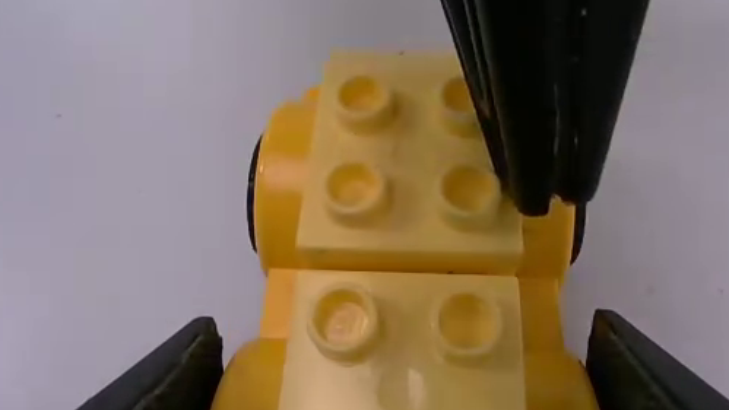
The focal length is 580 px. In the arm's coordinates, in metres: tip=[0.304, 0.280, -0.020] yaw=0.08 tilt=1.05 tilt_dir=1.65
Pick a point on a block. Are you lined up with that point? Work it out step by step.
Block: pixel (402, 390)
Where the gripper would land if lowered vertically: (406, 347)
Gap right in the picture ≈ -0.001 m
Gap up in the picture ≈ -0.011 m
Picture right, in the arm's axes = (cos(yaw), sin(yaw)) = (cos(0.08), sin(0.08)) = (0.997, 0.080)
Picture up, in the arm's axes = (-sin(yaw), cos(yaw)) = (-0.080, 0.997)
Move = gap right × picture right + gap up × picture up = -0.001 × (0.997, 0.080) + (-0.011) × (-0.080, 0.997) = (0.000, -0.011) m
New position = tip + move = (0.304, 0.280) + (0.000, -0.011) = (0.304, 0.269) m
Distance to move = √(0.000² + (-0.011)²) = 0.011 m
Lined up (within 0.02 m)? 0.011 < 0.02, so yes
